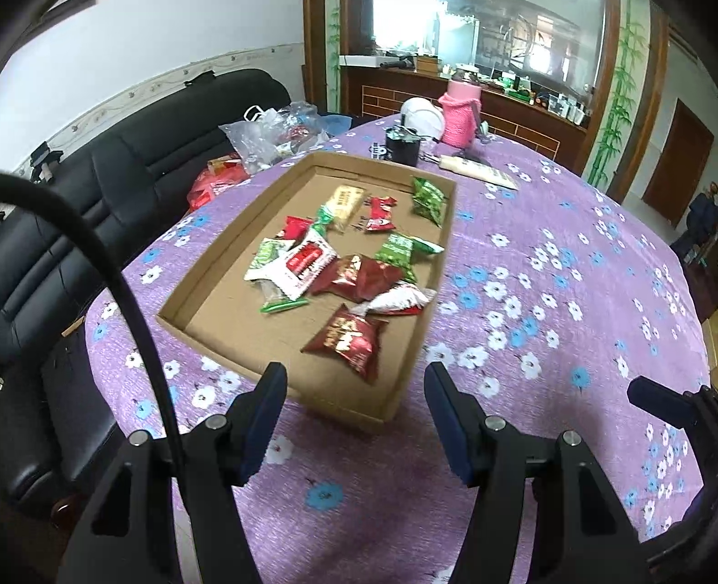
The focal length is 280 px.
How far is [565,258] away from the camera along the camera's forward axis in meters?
0.30

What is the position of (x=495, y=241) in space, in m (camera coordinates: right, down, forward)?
(0.164, -0.061, 0.306)

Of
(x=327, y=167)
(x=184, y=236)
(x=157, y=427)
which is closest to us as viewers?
(x=157, y=427)

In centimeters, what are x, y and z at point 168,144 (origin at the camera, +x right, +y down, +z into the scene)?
(-71.4, -56.3, 76.4)

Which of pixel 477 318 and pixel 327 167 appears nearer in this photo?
pixel 477 318

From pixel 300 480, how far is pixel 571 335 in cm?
27.9

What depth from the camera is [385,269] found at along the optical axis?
0.734 ft

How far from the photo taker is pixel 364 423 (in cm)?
15.4

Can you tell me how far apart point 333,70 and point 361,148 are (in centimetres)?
127.7

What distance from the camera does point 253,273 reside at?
22.5 cm

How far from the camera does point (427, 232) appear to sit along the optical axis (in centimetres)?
29.6

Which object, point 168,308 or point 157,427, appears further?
point 168,308

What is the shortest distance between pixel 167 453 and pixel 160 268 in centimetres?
26.4

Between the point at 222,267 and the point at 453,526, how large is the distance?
29.2 cm

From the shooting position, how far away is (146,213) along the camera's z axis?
744 millimetres

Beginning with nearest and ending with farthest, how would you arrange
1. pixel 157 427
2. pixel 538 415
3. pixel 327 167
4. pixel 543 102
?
pixel 157 427 < pixel 538 415 < pixel 327 167 < pixel 543 102

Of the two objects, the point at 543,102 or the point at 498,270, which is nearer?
the point at 498,270

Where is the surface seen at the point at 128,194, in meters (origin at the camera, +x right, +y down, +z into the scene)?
(-0.797, -0.344, 0.683)

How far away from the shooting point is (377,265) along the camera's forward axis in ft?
0.73

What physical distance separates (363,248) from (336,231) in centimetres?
3.7

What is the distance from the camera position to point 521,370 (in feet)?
0.67

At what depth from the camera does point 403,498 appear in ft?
0.46

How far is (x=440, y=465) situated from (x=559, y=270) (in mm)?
273
